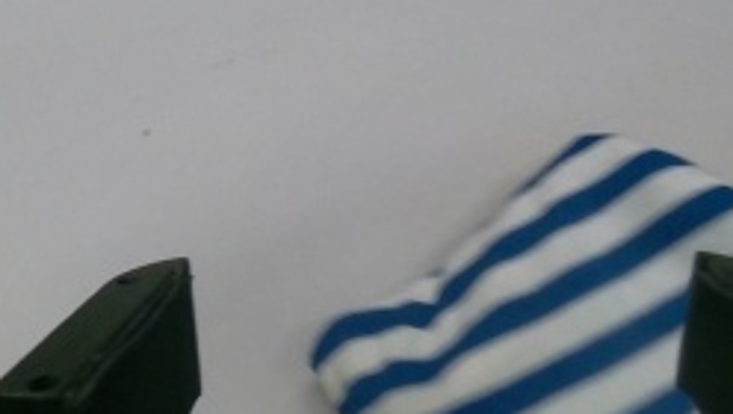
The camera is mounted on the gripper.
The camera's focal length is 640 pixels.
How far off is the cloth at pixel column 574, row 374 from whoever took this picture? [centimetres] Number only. 16.6
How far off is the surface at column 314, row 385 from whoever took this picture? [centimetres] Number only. 16.8
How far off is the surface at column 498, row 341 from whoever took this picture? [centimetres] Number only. 17.4
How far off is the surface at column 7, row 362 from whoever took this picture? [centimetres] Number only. 17.3
